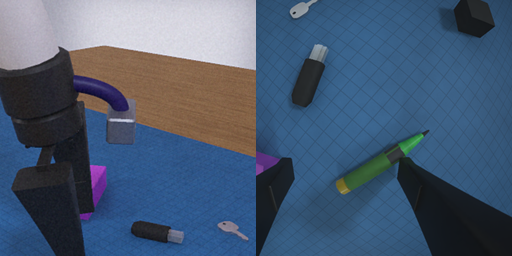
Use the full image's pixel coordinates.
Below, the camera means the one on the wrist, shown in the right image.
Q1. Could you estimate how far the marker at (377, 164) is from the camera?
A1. Its depth is about 12.3 centimetres.

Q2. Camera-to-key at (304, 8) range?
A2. About 11.8 centimetres.

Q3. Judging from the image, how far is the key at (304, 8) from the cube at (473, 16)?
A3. Straight line: 16.5 centimetres.

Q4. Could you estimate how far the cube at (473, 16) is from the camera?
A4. 10.8 centimetres from the camera.

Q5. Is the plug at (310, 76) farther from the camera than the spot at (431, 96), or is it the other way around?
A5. The farther one is the spot at (431, 96).

